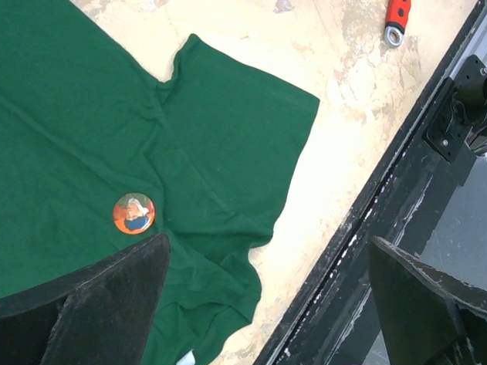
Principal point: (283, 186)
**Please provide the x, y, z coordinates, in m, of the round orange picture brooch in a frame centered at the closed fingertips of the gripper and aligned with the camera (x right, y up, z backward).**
-0.149, 0.004, -0.202

